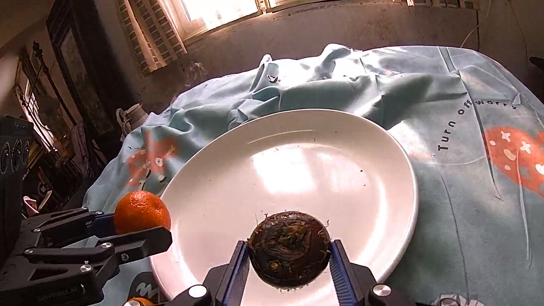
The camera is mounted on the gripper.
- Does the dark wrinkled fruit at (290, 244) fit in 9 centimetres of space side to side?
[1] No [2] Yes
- 2
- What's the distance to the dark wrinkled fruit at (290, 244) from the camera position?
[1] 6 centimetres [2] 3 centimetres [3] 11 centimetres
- 3
